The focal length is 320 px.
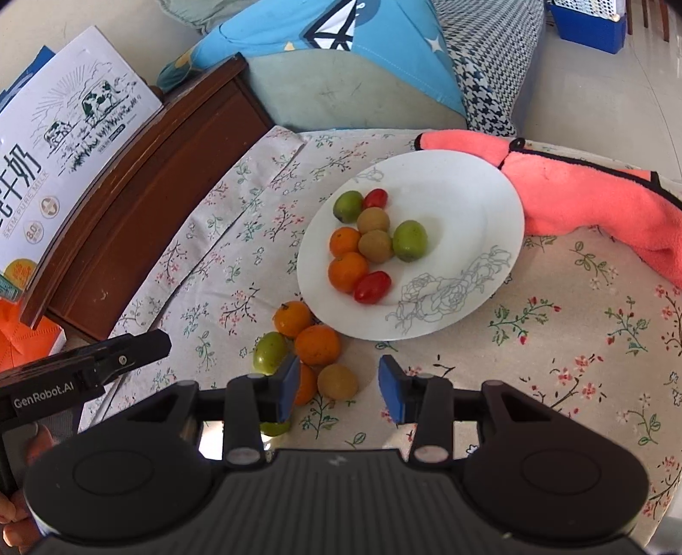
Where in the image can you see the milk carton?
(54, 140)

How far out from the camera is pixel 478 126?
0.414m

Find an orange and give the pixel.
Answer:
[308,385]

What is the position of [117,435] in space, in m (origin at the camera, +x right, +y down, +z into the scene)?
(-0.050, 0.035, 0.052)

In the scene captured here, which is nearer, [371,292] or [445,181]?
[371,292]

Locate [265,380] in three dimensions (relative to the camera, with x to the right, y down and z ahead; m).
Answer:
(-0.024, 0.033, 0.096)

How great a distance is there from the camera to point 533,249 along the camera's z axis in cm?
22.1

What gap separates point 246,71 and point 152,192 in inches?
9.83

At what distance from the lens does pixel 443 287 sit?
22.7 centimetres

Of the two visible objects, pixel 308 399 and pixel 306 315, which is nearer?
pixel 308 399

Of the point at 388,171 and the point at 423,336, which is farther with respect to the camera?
the point at 388,171

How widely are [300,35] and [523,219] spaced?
342mm

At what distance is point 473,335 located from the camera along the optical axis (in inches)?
8.18

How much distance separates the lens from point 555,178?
0.675 ft

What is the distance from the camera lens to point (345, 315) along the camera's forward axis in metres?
0.248

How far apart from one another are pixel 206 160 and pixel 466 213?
37.6 centimetres

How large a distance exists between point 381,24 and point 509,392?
1.187ft

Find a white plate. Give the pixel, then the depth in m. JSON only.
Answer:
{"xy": [470, 204], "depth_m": 0.257}

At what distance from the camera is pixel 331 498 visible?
4.5 cm

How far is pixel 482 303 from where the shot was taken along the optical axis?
0.196m

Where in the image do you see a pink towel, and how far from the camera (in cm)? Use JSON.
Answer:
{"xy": [599, 204], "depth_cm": 17.0}
